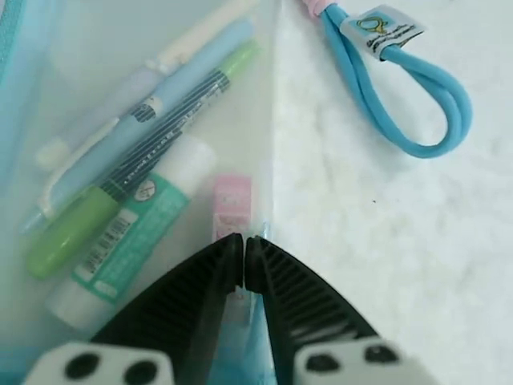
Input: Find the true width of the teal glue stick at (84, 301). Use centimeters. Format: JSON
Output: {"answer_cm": 2.0}
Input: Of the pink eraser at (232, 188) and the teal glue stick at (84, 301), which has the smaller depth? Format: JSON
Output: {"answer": "teal glue stick"}
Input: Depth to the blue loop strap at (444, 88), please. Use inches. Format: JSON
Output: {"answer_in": 6.5}
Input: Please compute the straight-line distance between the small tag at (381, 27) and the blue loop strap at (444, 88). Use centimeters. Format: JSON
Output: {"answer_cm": 4.6}
